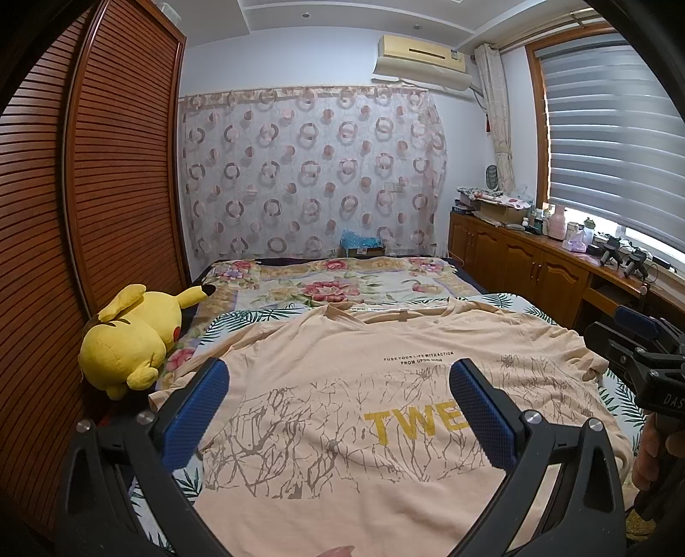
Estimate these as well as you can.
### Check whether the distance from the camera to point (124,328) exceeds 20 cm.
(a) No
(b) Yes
(b)

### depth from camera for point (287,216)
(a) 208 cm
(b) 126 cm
(a)

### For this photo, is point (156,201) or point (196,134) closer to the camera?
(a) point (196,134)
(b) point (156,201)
(b)

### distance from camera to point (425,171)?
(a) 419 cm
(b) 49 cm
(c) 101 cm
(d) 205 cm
(d)

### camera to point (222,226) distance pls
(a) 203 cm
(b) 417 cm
(a)

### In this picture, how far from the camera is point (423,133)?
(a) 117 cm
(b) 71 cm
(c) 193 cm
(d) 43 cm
(c)

